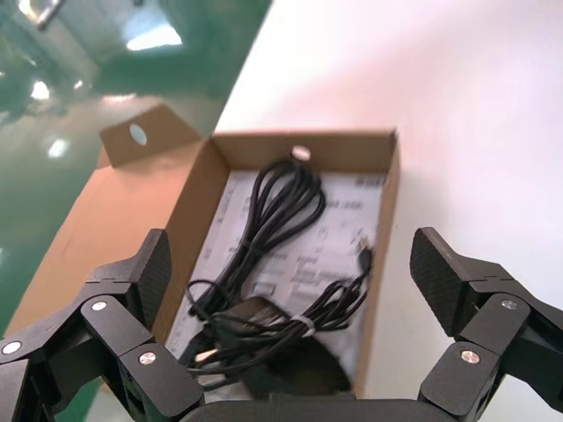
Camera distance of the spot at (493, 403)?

Around 9.5 in.

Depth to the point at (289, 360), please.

10.0 in, roughly.

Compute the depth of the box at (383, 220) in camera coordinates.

The box at (383, 220) sits about 11.9 in away.

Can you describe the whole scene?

An open brown cardboard box sits on a white table, with its flap folded out to the left and black cables lying on printed paper inside. Two black gripper fingers reach in from the lower corners. A shiny green floor is visible at the upper left.

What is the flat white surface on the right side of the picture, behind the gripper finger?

It looks like a white tabletop.

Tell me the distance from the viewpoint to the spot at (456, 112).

It's roughly 14.3 in from the lens.

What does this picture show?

A robot gripper is held over an open cardboard box with bundled black cables inside, on a white surface.

